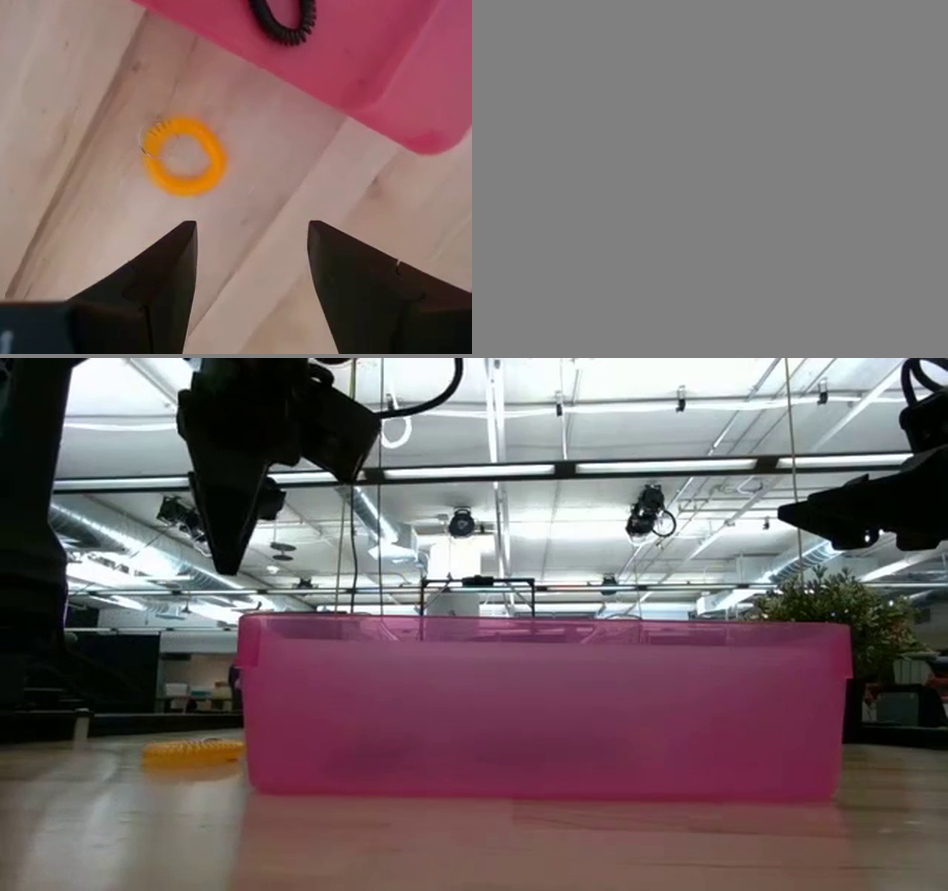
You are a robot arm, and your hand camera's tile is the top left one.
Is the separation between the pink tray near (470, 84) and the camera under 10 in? yes
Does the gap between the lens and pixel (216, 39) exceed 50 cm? no
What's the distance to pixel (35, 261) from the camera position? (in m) Roughly 0.229 m from the viewpoint.
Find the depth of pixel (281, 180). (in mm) The depth is 233 mm.
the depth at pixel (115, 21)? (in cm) Approximately 18.5 cm.
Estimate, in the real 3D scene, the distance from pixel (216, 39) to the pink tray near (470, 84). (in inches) About 5.4 in.
